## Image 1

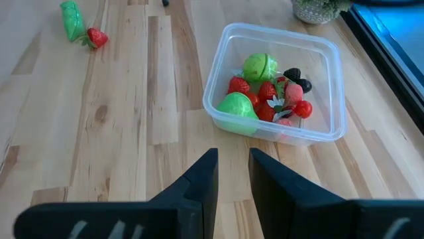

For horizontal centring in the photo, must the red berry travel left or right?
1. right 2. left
2
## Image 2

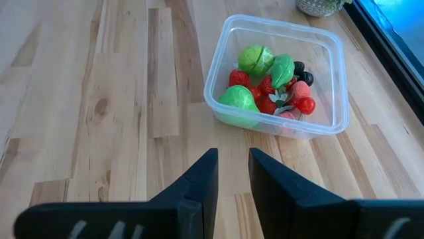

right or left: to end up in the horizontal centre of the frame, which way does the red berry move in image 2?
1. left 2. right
1
